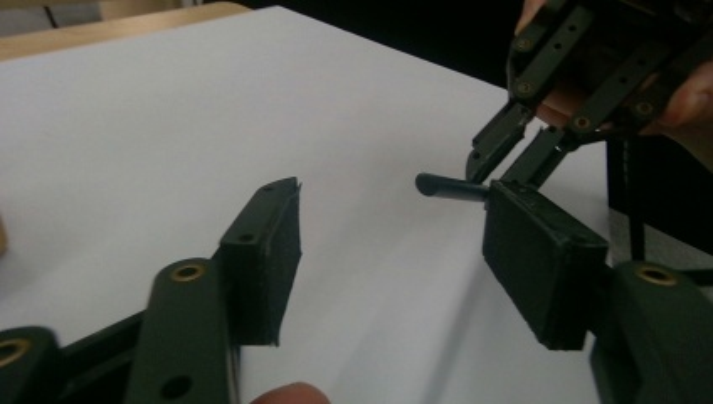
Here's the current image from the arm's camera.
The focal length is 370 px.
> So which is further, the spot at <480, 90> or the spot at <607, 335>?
the spot at <480, 90>
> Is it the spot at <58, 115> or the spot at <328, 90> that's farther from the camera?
the spot at <328, 90>
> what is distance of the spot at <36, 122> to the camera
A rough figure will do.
26 centimetres
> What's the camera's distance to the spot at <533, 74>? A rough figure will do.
15 centimetres
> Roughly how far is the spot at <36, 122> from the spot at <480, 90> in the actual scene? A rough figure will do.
44 centimetres
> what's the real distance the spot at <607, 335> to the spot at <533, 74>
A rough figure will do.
12 centimetres
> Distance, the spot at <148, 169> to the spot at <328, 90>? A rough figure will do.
20 centimetres
